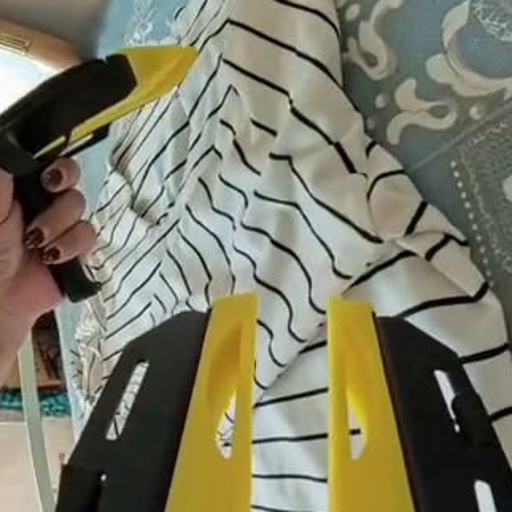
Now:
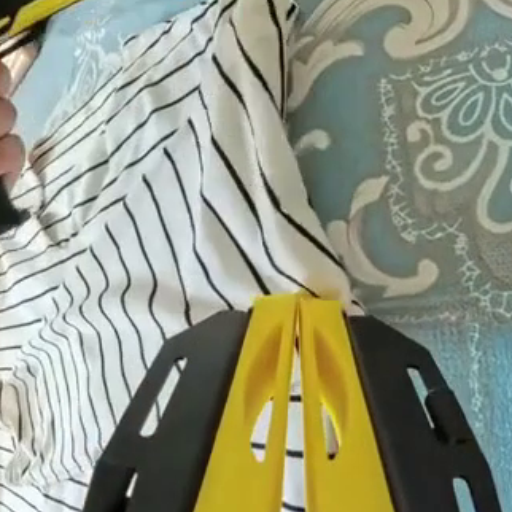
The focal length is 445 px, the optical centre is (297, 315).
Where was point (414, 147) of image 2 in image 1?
out of view
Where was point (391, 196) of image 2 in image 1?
[479, 13]
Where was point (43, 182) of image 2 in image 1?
[129, 177]
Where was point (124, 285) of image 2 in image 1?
[229, 224]
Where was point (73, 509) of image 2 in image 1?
hidden
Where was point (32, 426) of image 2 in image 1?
hidden
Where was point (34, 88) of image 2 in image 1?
hidden
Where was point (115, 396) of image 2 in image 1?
hidden
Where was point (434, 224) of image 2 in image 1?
out of view
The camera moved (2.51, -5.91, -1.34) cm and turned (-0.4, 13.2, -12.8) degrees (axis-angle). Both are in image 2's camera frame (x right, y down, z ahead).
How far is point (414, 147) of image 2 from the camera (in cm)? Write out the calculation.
In image 1: out of view, so can't triangulate
Depth by eye ≈ 17.1 cm
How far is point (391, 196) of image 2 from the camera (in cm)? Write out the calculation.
In image 1: (479, 13)
Lens distortion: too large to triangulate
Depth by eye ≈ 17.5 cm
